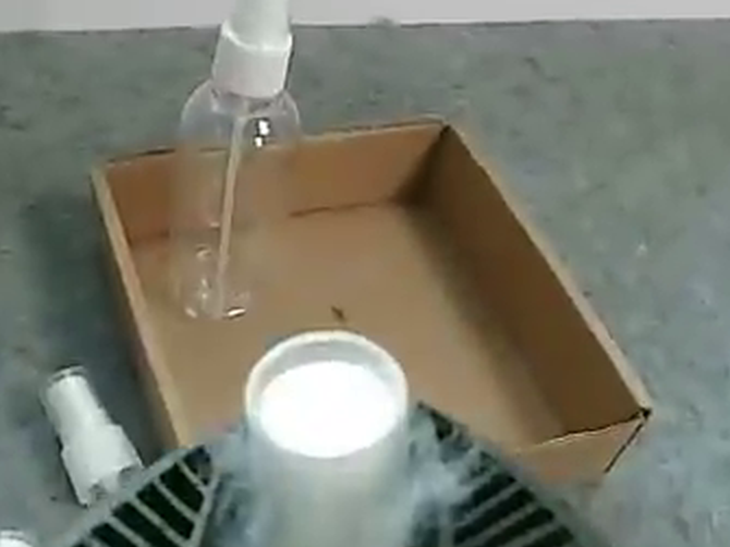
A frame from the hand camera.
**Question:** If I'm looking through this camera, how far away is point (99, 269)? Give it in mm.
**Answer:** 469 millimeters.

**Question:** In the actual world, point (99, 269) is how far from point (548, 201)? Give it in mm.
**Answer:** 252 millimeters.

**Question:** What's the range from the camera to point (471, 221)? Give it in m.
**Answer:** 0.511 meters.

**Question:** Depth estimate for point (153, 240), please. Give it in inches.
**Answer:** 19.3 inches.

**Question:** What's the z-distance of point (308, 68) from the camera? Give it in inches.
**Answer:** 23.6 inches.

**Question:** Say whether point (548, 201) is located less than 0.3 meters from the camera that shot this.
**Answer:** No.

